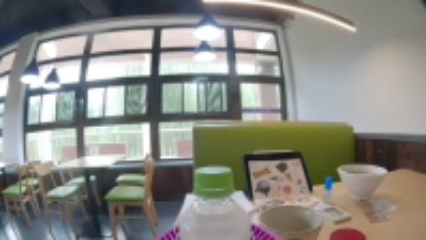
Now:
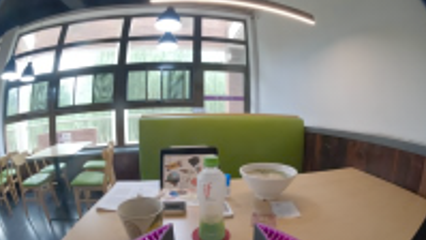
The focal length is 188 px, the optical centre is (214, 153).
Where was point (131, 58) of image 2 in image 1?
[164, 70]
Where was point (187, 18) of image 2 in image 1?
[220, 28]
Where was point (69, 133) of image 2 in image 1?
[97, 147]
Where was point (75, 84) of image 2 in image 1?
[105, 95]
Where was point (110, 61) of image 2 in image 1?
[142, 72]
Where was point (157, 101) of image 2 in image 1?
[194, 114]
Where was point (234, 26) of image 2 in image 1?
[263, 38]
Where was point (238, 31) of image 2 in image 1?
[268, 42]
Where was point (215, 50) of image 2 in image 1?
[247, 61]
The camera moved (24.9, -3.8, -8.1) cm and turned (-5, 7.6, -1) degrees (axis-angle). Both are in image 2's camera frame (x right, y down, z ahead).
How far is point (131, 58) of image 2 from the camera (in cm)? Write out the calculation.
Match in image 1: (164, 70)
Lens distortion: too large to triangulate
Depth by eye ≈ 274.2 cm
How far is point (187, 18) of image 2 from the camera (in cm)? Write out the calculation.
Match in image 1: (220, 28)
Lens distortion: too large to triangulate
Depth by eye ≈ 284.4 cm
